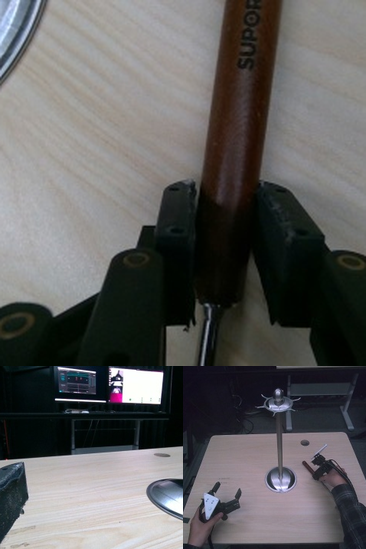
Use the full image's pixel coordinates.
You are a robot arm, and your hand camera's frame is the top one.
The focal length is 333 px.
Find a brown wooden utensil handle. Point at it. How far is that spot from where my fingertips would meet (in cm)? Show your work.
Where the fingertips would meet: at (217, 202), depth ≈ 11.2 cm
Brown wooden utensil handle: at (243, 115), depth ≈ 8.3 cm
Ahead = object depth - fingertip depth = 8.3 - 11.2 = -2.9 cm
Right of the fingertips ≈ 0.4 cm
Down from the fingertips ≈ -2.3 cm
Total distance = √(ahead² + right² + down²) = √((-2.9)² + 0.4² + (-2.3)²) = 3.7 cm
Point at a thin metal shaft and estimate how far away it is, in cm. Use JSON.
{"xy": [209, 336], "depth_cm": 8.6}
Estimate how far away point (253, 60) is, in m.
0.083
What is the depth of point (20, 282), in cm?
11.6
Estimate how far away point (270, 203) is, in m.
0.081
